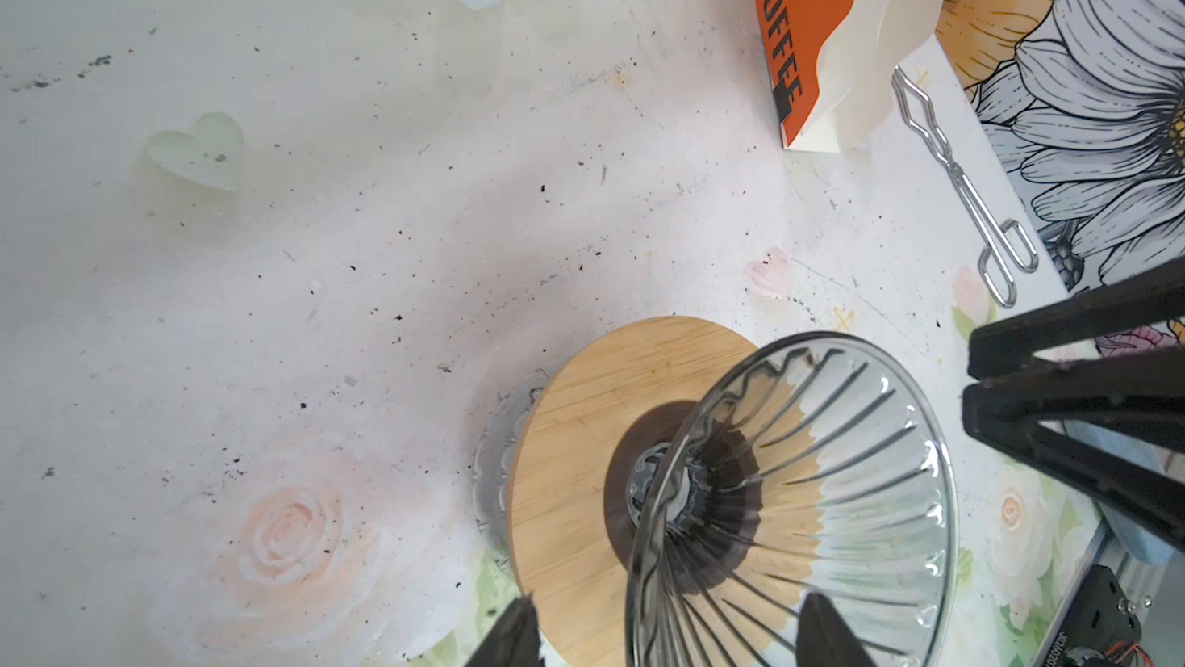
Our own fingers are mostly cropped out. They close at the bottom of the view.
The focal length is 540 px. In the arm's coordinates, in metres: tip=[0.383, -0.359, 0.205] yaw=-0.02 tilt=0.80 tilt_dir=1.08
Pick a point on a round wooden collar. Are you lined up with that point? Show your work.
Round wooden collar: at (618, 400)
Where the gripper would land if lowered straight down: (553, 556)
Offset right in the image: about 0.020 m
Offset up in the image: about 0.045 m
Image right, in the arm's axes = (cos(yaw), sin(yaw)) = (cos(-0.02), sin(-0.02)) = (1.000, -0.020)
Image up, in the arm's axes = (-sin(yaw), cos(yaw)) = (0.020, 1.000)
Move = offset right * image right + offset up * image up = 0.020 * (1.000, -0.020) + 0.045 * (0.020, 1.000) = (0.021, 0.045) m
Goal = tip + move = (0.383, -0.359) + (0.021, 0.045) = (0.404, -0.314) m
Distance to move = sqrt(0.021^2 + 0.045^2) = 0.050 m
Lined up (within 0.02 m)? 0.050 >= 0.02, so no
